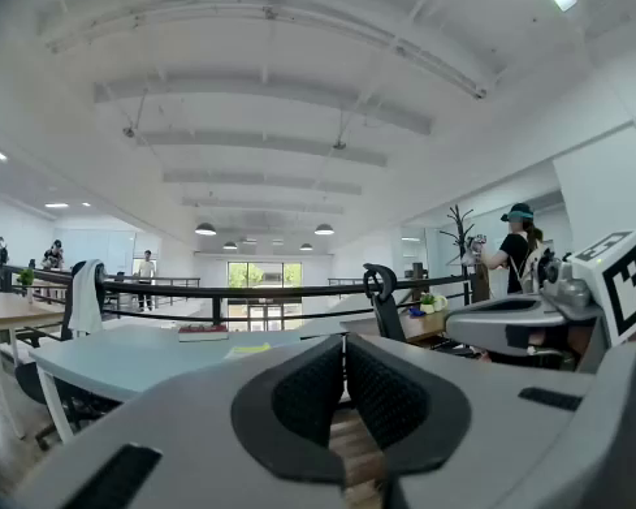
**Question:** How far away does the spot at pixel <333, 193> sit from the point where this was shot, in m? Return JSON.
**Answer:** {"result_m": 5.556}

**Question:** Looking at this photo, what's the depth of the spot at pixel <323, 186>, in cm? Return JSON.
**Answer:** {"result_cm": 517.1}

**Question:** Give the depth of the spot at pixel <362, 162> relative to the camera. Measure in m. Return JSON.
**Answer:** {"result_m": 3.911}

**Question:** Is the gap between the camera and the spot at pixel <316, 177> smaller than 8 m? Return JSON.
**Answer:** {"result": true}

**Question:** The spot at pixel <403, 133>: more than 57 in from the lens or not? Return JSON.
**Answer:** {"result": true}

